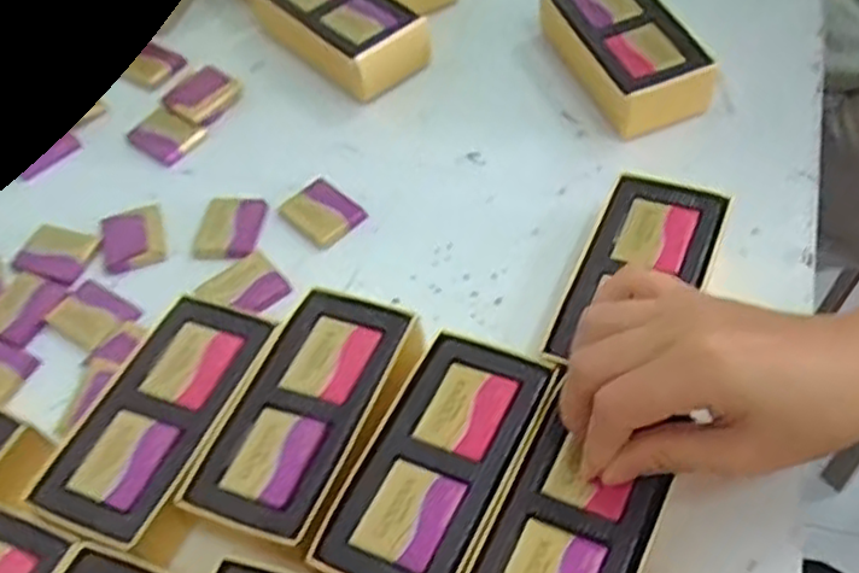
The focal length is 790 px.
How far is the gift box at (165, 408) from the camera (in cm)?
34.8
